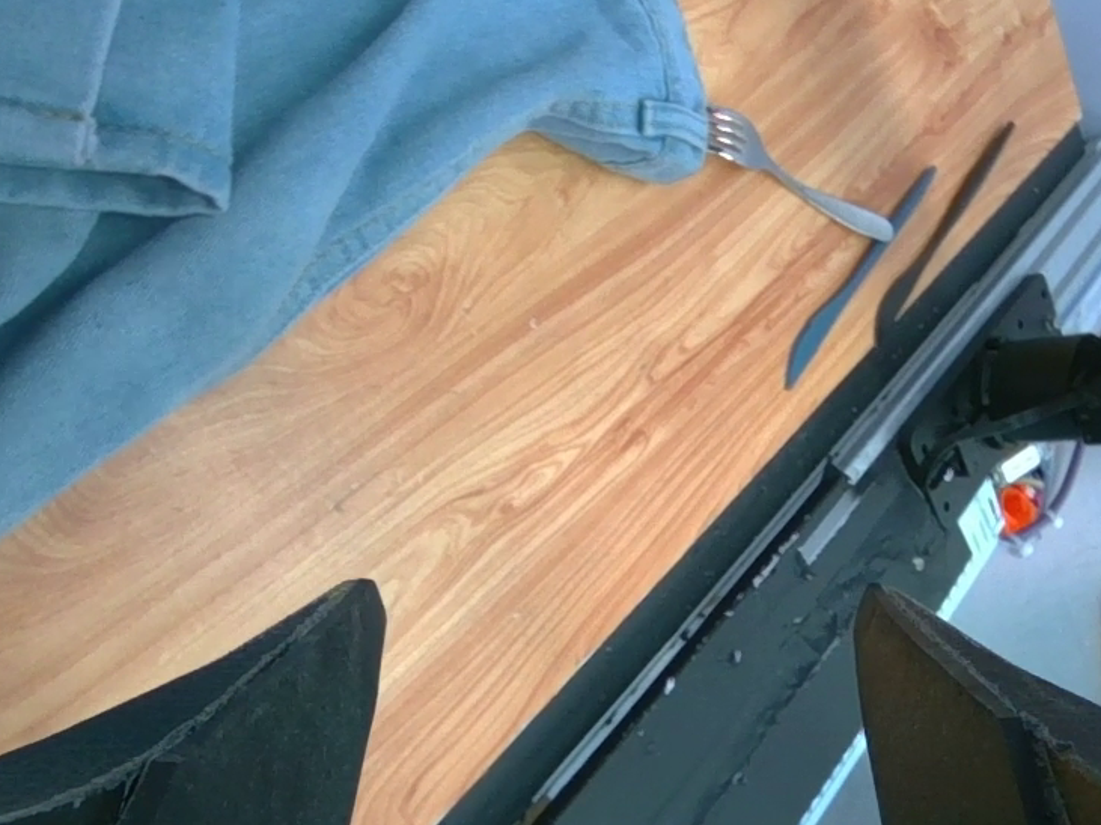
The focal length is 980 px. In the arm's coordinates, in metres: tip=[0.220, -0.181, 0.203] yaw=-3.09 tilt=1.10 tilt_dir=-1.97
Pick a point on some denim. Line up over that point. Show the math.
Denim: pixel (30, 160)
Spot straight below the gripper: (201, 572)
Gap right in the image ~ -0.058 m
Gap up in the image ~ 0.100 m
Image right, in the arm's axes = (cos(yaw), sin(yaw)) = (cos(-3.09), sin(-3.09)) = (-0.999, -0.052)
Image up, in the arm's axes = (-sin(yaw), cos(yaw)) = (0.052, -0.999)
Move = gap right * image right + gap up * image up = -0.058 * (-0.999, -0.052) + 0.100 * (0.052, -0.999) = (0.063, -0.097) m
Target = tip + move = (0.220, -0.181) + (0.063, -0.097) = (0.283, -0.278) m
Length of the move = sqrt(0.063**2 + (-0.097)**2) = 0.116 m
Already lined up (within 0.02 m)? 0.116 >= 0.02, so no
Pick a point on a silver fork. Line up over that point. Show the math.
Silver fork: pixel (734, 145)
Spot straight below the gripper: (201, 572)
Gap right in the image ~ 0.224 m
Gap up in the image ~ 0.193 m
Image right, in the arm's axes = (cos(yaw), sin(yaw)) = (cos(-3.09), sin(-3.09)) = (-0.999, -0.052)
Image up, in the arm's axes = (-sin(yaw), cos(yaw)) = (0.052, -0.999)
Move = gap right * image right + gap up * image up = 0.224 * (-0.999, -0.052) + 0.193 * (0.052, -0.999) = (-0.214, -0.204) m
Target = tip + move = (0.220, -0.181) + (-0.214, -0.204) = (0.006, -0.385) m
Length of the move = sqrt((-0.214)**2 + (-0.204)**2) = 0.296 m
Already lined up (within 0.02 m)? 0.296 >= 0.02, so no
